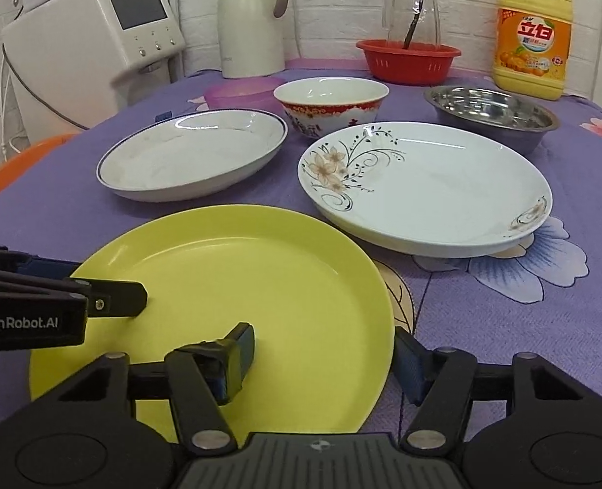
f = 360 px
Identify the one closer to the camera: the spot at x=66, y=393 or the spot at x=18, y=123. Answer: the spot at x=66, y=393
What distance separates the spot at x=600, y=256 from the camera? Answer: 7.6 inches
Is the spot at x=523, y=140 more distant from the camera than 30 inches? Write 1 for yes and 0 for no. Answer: 0
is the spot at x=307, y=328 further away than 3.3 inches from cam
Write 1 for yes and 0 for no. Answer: 1
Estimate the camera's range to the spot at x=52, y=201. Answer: 12.2 inches
